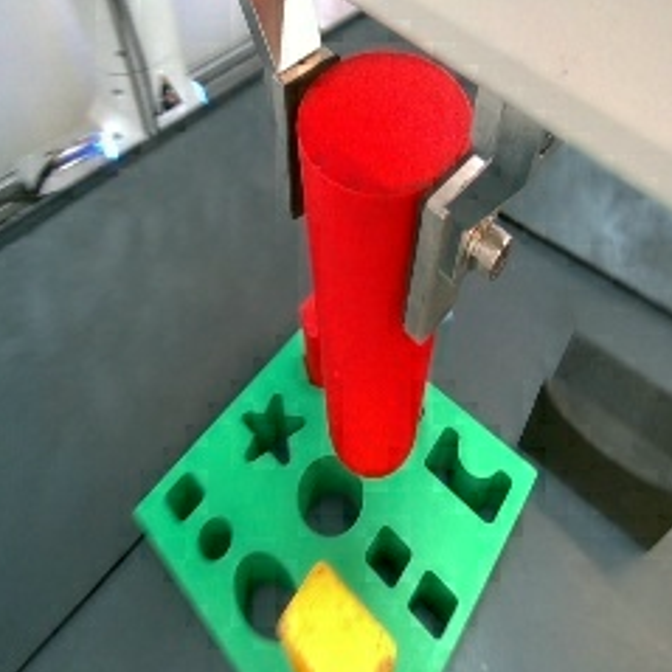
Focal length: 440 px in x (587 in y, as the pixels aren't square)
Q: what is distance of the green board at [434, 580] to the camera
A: 32.0 centimetres
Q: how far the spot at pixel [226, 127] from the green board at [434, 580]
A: 36.2 centimetres
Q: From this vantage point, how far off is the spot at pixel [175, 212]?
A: 41.0 centimetres
